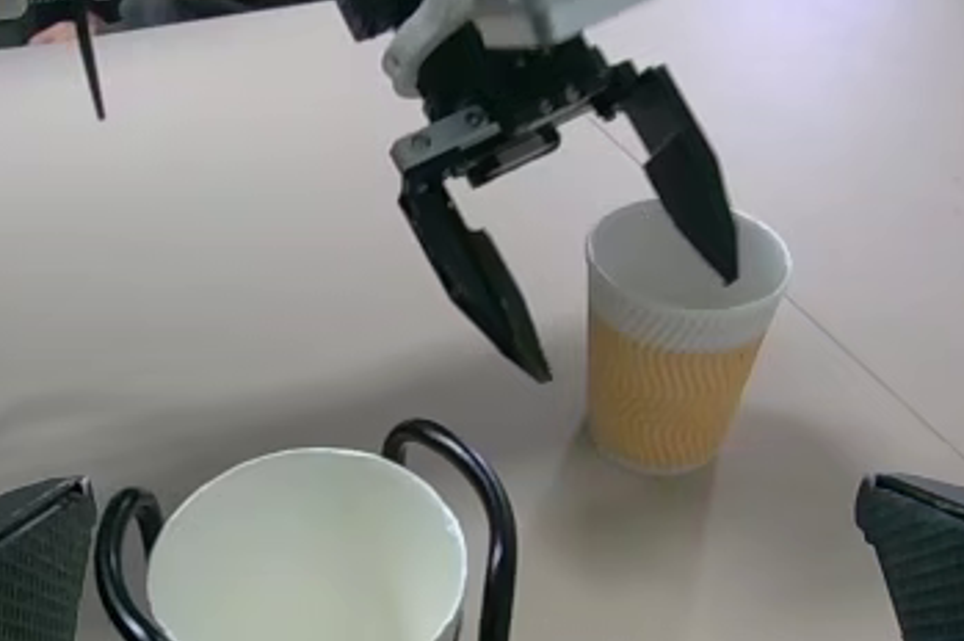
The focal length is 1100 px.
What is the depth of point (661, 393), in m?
0.390
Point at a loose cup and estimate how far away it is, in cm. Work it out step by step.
Pixel: (675, 335)
Opposite edges: (586, 325), (758, 353)
Size in the image = sqrt((758 - 586)**2 + (353 - 325)**2) = 174 px
True size ~ 5.9 cm
Distance from the camera = focal length * true size / size in the image = 1100 * 5.9 / 174 = 37.3 cm
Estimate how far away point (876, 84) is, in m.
0.654
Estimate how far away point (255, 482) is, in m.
0.256
